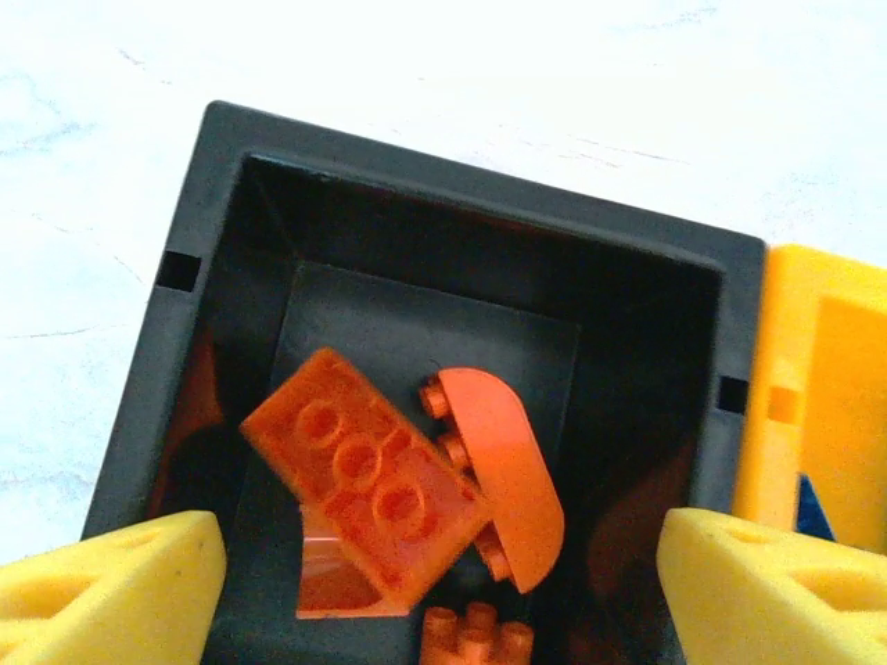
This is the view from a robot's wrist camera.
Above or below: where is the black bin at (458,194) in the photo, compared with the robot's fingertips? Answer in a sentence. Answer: In the photo, the black bin at (458,194) is above the robot's fingertips.
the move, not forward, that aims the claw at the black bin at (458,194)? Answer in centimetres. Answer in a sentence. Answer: 0cm right and 5cm up should do it.
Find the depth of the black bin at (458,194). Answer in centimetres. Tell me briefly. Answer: Depth: 11cm.
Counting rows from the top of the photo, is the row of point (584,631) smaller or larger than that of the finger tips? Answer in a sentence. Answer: The row number is larger for point (584,631).
